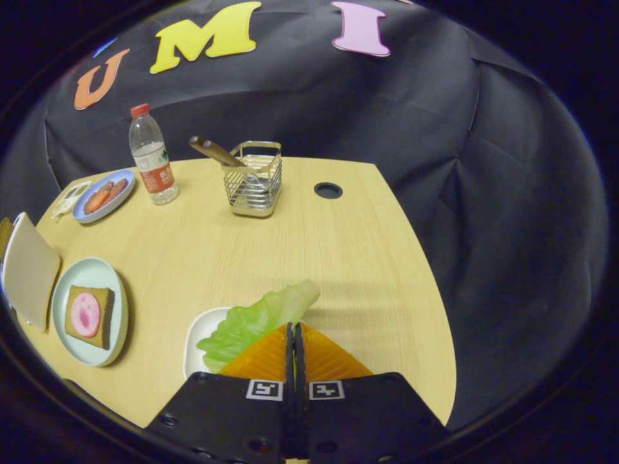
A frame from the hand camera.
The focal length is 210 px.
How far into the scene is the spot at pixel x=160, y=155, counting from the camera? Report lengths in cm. 27.2 cm
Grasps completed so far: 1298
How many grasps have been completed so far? So far, 1298 grasps have been completed.
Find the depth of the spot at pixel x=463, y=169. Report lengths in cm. 50.9 cm
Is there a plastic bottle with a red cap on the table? Yes, a clear plastic bottle with a red cap is standing on the table.
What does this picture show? A gripper holds a green lettuce leaf over a light wooden table with plates of food, a bottle and a metal wire basket, in front of a dark cloth with colorful letters.
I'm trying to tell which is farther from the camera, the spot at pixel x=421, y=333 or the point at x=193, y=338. The spot at pixel x=421, y=333
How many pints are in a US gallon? There are 8 pints in a US gallon.
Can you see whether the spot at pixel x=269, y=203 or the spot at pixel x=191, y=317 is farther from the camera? The spot at pixel x=269, y=203
